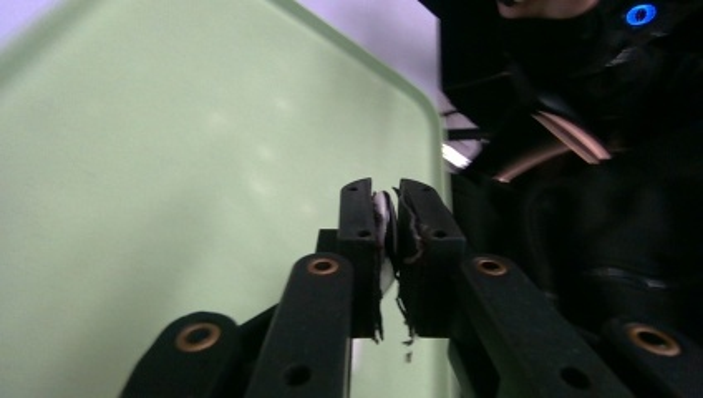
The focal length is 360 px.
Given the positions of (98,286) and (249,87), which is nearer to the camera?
(98,286)

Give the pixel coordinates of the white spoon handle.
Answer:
(382,237)

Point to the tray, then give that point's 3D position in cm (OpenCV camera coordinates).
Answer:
[166, 166], at (-9.3, -1.7, 18.1)

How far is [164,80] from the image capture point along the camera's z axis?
202mm

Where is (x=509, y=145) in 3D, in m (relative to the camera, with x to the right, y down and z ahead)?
(0.226, -0.078, 0.512)

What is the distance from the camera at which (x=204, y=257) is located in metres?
0.173

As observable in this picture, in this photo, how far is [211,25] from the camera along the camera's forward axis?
242mm

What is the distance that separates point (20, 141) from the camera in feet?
0.490

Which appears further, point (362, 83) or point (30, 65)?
point (362, 83)

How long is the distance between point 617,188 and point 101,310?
1.333 ft

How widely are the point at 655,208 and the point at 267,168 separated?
1.080ft

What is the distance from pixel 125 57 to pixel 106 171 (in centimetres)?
7.2

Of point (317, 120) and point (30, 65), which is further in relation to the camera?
point (317, 120)

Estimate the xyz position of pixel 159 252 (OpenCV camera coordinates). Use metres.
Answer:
(-0.087, 0.024, 0.162)

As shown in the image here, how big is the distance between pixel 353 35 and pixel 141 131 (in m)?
0.234

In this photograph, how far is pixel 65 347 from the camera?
5.12 inches

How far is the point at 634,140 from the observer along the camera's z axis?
445 mm

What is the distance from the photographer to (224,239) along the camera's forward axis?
182 millimetres

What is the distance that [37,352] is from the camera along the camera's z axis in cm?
12.5
